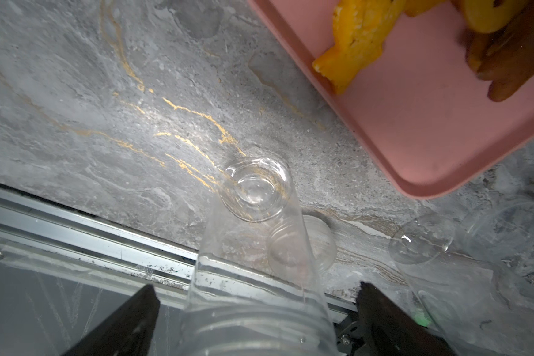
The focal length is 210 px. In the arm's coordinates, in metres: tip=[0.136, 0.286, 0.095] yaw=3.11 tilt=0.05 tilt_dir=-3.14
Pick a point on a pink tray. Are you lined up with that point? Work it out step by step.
Pink tray: at (414, 107)
Where the gripper would land: (257, 192)
Offset right in the image ~ 0.111 m
Offset up in the image ~ 0.067 m
Image right, in the arm's axes = (cos(yaw), sin(yaw)) = (cos(3.11), sin(3.11)) = (-1.000, 0.032)
Image up, in the arm's axes = (-sin(yaw), cos(yaw)) = (-0.032, -1.000)
Move = offset right * image right + offset up * image up = 0.111 * (-1.000, 0.032) + 0.067 * (-0.032, -1.000) = (-0.113, -0.063) m
New position = tip + move = (0.136, 0.286) + (-0.113, -0.063) = (0.023, 0.223) m
Distance to move = sqrt((-0.113)**2 + (-0.063)**2) = 0.129 m
Lined up (within 0.02 m)? 0.129 >= 0.02, so no
